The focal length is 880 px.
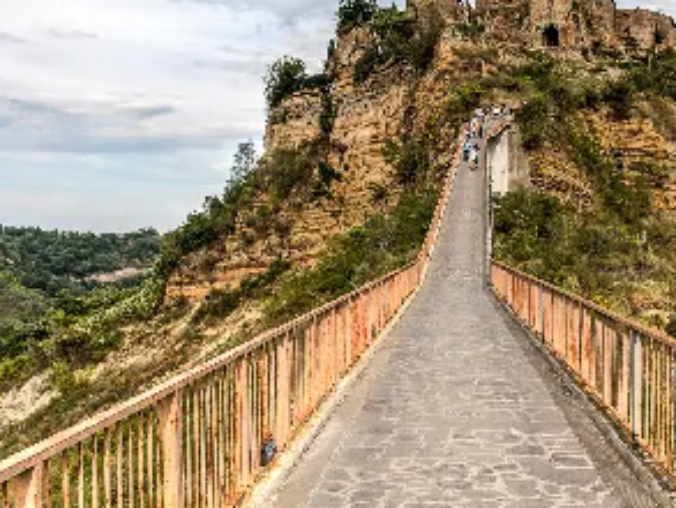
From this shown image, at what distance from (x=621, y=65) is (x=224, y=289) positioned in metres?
31.7

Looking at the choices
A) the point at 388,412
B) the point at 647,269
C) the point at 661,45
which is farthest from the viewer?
the point at 661,45

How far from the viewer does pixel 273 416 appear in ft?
27.5

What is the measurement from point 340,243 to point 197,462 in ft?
115

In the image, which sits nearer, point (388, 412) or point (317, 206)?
point (388, 412)

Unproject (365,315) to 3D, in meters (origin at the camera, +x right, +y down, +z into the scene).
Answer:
(0.50, 1.07, 15.40)

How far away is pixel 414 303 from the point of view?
74.7 ft

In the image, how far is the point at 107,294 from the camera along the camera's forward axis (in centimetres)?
6516

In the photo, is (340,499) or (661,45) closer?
(340,499)

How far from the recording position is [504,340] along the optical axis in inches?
647

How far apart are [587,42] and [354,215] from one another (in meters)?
31.8

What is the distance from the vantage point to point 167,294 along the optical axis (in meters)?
52.7

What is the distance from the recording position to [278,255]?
46.9 m

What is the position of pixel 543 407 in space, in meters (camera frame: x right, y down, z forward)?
(2.54, 1.90, 10.58)

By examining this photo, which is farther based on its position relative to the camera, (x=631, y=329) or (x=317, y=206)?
(x=317, y=206)

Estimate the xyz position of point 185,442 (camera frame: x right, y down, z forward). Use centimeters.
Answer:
(-95, 120, 573)

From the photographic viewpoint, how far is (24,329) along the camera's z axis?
188 feet

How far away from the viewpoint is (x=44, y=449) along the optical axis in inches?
154

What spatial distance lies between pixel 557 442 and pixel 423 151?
122 feet

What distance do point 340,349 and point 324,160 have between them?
39165mm

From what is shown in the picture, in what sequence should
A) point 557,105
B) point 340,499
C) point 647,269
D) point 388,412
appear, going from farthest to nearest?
point 557,105 > point 647,269 > point 388,412 > point 340,499

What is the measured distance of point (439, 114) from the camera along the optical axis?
4567 centimetres

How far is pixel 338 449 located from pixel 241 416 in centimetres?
200
